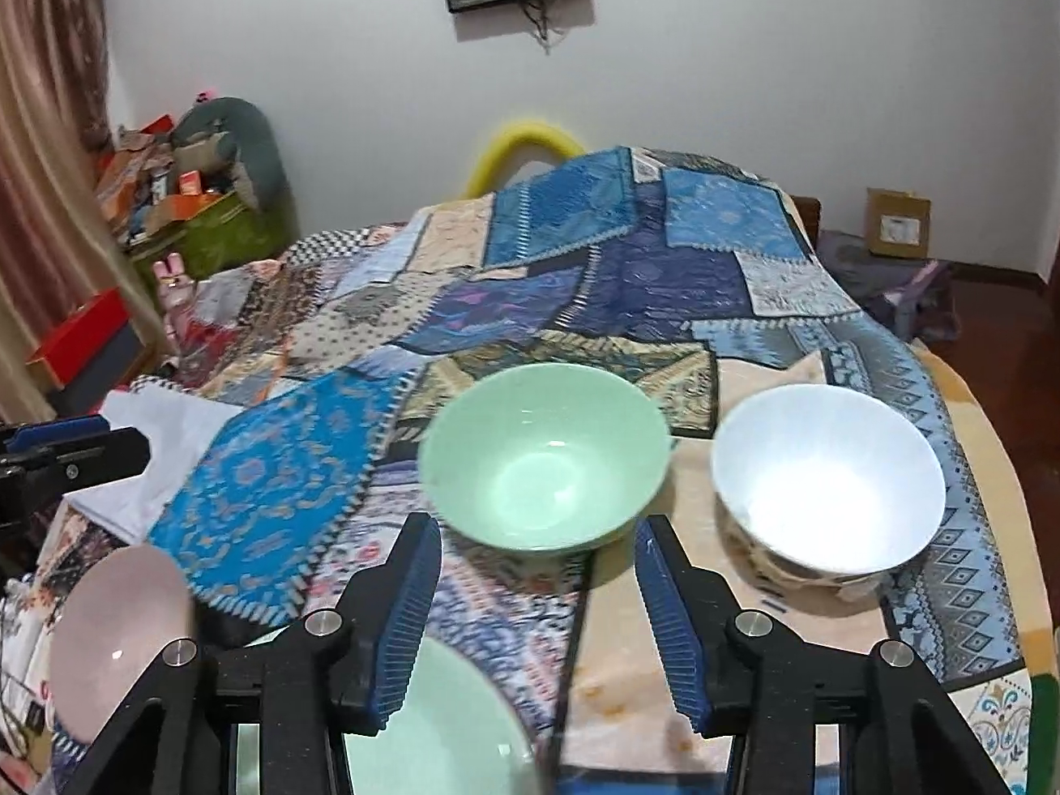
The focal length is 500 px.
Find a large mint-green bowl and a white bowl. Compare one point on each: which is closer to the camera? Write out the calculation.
Large mint-green bowl: pixel (545, 456), depth ≈ 33.1 cm
White bowl: pixel (824, 475), depth ≈ 27.6 cm
Compare the depths: 27.6 < 33.1
Closer: white bowl
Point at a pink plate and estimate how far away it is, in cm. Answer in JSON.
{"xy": [131, 603], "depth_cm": 23.0}
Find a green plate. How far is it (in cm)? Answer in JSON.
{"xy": [446, 785], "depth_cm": 17.3}
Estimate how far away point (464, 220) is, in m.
0.824
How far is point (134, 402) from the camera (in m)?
0.689
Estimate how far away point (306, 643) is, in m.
0.068
